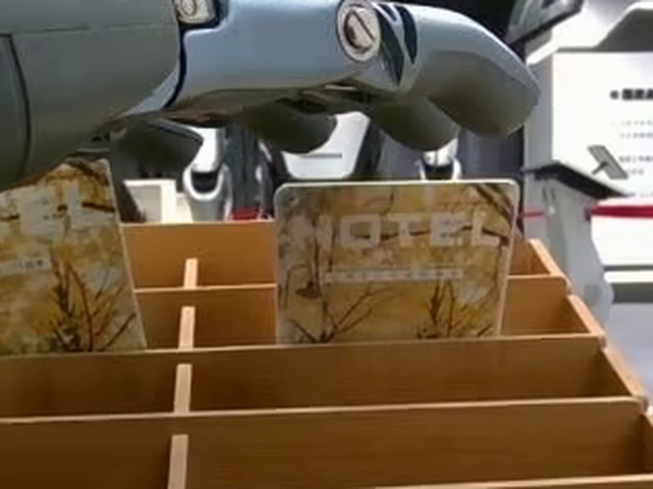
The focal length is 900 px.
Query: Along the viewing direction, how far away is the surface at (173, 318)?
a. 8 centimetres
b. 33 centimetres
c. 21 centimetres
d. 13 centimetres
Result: c
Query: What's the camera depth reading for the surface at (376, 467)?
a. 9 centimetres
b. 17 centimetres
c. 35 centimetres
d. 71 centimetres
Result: b
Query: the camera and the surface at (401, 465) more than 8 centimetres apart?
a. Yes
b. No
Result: a
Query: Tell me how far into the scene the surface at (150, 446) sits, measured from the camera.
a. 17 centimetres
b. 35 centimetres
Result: a
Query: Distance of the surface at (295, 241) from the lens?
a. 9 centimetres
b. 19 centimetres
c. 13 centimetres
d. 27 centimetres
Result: b
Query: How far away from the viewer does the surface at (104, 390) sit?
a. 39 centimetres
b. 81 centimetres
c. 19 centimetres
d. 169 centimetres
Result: c
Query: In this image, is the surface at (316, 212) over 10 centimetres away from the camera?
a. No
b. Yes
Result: b
